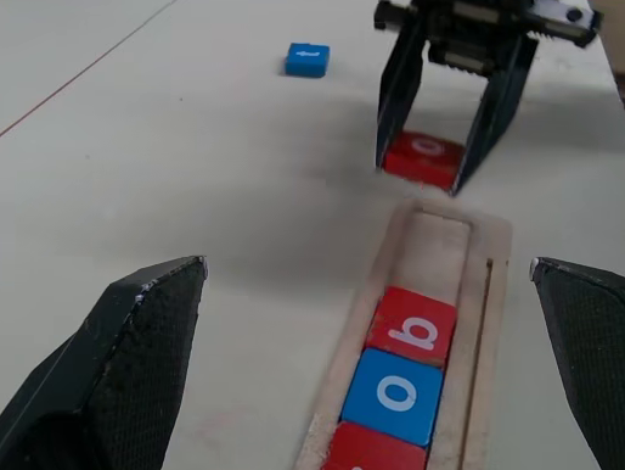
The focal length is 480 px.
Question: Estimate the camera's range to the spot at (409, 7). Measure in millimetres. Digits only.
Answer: 202

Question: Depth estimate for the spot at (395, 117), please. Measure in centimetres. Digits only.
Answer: 20.5

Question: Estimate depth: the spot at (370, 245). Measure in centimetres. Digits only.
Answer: 22.3

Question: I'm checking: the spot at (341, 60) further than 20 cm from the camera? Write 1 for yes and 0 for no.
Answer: 1

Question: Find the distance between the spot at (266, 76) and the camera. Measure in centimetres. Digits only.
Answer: 33.7

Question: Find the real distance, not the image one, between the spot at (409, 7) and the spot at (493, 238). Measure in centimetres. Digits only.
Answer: 11.1

